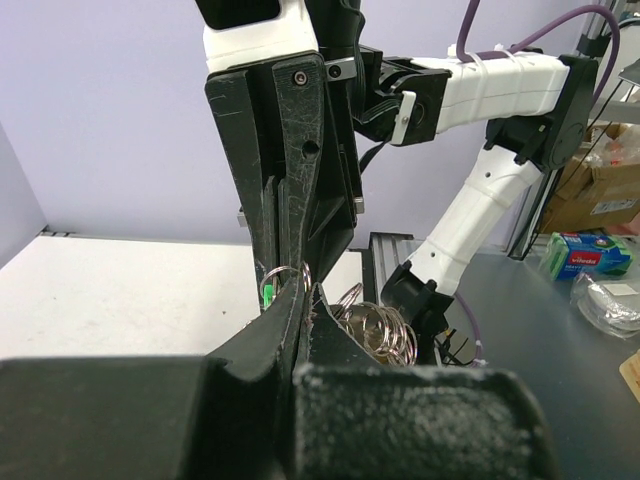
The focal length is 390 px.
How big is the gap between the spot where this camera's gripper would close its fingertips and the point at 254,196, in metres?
0.059

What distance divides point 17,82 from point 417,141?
0.763 metres

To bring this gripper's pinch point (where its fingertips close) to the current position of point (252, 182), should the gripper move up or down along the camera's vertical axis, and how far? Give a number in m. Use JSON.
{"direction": "up", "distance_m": 0.046}

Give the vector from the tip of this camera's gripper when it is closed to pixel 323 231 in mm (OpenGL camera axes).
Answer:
(8, 24, -55)

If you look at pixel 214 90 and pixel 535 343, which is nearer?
pixel 214 90

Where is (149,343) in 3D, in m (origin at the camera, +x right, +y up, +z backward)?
(-0.265, -0.156, -0.616)

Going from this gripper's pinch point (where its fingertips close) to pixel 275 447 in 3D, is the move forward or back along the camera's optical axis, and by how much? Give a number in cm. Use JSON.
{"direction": "back", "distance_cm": 8.8}

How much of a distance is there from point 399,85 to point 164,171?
0.626 metres

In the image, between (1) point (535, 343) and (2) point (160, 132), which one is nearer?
(1) point (535, 343)

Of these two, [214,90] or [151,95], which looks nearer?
[214,90]

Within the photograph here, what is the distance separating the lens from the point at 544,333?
64.7 centimetres

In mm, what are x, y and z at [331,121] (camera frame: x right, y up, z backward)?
(7, 60, -193)

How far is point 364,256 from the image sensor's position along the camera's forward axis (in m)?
0.811

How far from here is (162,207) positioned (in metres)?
0.842

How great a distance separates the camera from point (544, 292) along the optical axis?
72.9cm

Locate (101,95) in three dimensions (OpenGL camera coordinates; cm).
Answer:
(-39.5, 27.2, -71.0)

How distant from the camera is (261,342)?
3.42 inches

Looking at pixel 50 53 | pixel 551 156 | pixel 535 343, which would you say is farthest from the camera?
pixel 50 53

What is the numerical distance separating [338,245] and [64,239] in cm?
82.9

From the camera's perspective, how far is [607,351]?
2.029 feet

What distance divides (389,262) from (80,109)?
0.659m

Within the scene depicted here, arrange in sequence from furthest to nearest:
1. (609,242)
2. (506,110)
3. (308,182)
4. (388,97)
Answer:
(609,242) > (506,110) > (388,97) > (308,182)

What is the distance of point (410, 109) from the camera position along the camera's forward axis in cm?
29.7

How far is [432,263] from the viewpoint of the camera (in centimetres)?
50.1

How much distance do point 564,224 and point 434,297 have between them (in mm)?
592

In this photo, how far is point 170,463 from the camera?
30 millimetres

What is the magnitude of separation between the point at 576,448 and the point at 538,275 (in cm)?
35.4
